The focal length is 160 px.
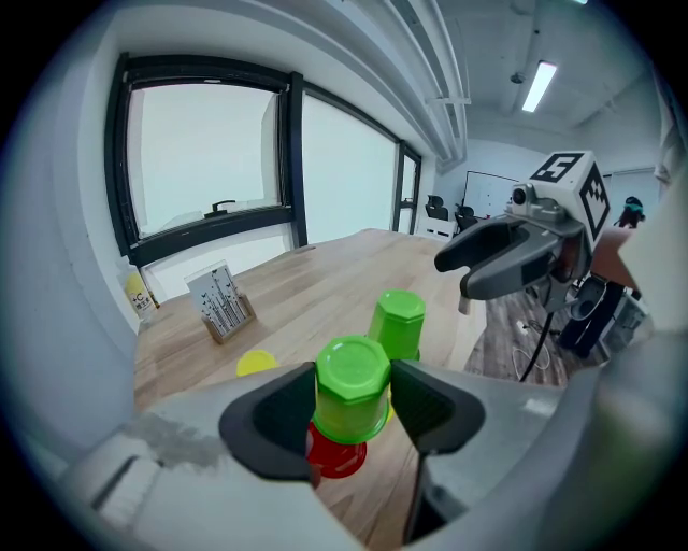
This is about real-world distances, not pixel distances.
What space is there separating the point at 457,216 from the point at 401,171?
1004 mm

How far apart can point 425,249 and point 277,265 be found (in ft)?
2.300

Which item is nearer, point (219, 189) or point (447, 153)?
point (219, 189)

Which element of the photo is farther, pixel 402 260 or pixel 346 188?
pixel 346 188

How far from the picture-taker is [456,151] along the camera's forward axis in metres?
2.224

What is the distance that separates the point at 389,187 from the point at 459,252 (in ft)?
6.907

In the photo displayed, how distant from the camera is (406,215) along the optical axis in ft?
8.524

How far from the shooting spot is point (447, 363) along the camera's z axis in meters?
0.244

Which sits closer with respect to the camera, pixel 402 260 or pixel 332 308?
pixel 332 308

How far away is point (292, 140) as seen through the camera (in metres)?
0.722

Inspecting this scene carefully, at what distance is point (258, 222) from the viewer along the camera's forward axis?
80.2 cm

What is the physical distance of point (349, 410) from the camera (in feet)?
0.262

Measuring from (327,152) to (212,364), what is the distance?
1337 mm

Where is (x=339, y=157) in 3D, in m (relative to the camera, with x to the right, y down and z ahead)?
(-0.065, -0.963, 1.107)

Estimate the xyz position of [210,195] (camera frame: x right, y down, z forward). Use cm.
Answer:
(-67.9, -41.7, 60.9)

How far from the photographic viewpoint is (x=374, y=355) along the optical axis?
0.097 meters

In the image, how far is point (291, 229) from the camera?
39.12 inches
